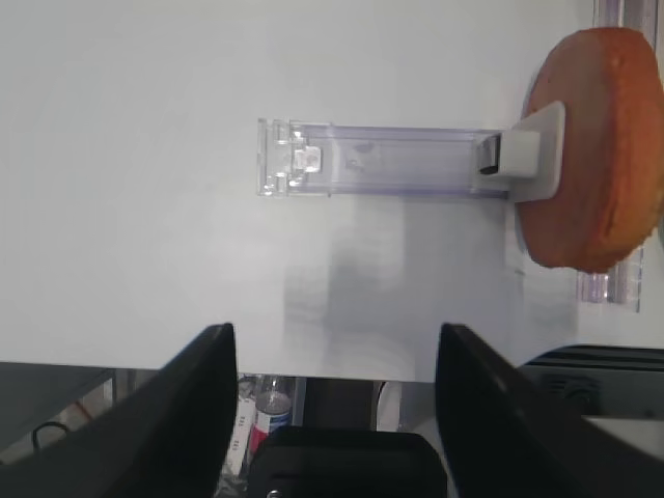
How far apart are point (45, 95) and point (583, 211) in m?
0.259

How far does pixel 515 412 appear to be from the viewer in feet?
0.259

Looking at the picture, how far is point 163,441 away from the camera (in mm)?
74

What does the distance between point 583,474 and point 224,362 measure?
7.0 centimetres

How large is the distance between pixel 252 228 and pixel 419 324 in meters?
0.100

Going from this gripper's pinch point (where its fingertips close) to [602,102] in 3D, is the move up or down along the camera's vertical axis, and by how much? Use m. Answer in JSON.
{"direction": "up", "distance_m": 0.069}

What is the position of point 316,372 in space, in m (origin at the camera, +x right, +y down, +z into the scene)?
(-0.008, 0.077, 0.265)

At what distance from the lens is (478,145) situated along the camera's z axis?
0.242 meters

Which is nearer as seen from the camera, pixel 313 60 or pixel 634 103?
pixel 634 103

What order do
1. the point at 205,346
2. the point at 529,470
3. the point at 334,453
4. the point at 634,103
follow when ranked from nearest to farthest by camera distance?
the point at 529,470 → the point at 205,346 → the point at 634,103 → the point at 334,453

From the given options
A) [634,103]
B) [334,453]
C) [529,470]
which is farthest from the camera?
[334,453]

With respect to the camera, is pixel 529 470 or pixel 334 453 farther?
pixel 334 453

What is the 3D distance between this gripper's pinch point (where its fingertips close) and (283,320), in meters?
0.148

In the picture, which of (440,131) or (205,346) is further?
(440,131)

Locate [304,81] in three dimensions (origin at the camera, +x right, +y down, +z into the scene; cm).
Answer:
(-1.5, -7.4, 26.0)

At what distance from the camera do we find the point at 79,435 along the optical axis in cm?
7.3

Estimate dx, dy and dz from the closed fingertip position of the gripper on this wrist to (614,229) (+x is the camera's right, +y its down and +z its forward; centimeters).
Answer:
(9.1, -2.7, 4.6)

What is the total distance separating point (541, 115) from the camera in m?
0.217

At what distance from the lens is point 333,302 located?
0.264 meters

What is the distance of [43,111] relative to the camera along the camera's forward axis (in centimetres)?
26.5

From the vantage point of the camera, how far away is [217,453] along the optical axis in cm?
10.4

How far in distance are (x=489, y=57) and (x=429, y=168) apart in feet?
0.207

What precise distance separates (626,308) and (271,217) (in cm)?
18.7

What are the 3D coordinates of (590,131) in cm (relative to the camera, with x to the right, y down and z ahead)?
(8.9, -3.3, 17.8)

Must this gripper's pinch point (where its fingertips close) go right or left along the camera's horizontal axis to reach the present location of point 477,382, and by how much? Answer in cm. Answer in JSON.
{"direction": "right", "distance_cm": 2.5}

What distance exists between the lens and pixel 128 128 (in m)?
0.264

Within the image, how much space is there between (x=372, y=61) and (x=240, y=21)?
0.232 feet
